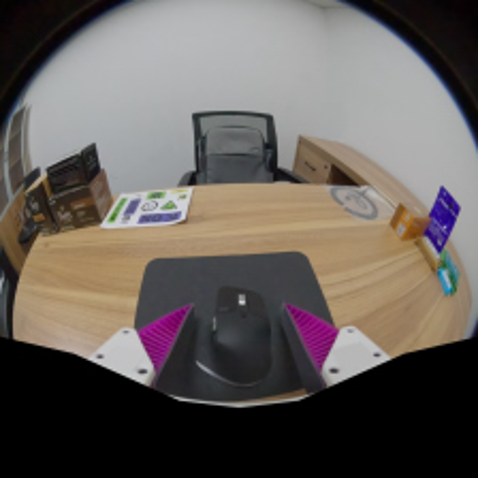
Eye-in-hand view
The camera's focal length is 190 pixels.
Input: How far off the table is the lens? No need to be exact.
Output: It's 218 mm up.
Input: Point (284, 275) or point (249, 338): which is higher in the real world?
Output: Point (249, 338) is higher.
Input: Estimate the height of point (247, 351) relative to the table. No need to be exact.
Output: Its height is 41 mm.
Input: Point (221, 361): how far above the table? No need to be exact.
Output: It's 28 mm up.
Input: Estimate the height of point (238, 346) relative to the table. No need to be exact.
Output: Its height is 44 mm.
